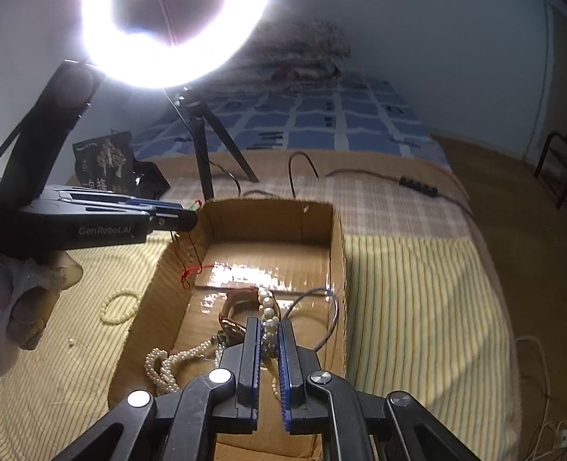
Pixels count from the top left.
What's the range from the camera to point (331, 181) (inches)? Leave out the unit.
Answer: 17.0
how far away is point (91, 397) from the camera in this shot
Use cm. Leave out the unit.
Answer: 18.8
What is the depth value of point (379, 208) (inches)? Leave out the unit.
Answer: 14.8
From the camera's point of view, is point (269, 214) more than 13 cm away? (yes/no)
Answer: Yes
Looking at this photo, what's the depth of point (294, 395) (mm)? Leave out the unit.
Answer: 69
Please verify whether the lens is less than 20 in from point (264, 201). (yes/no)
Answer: Yes
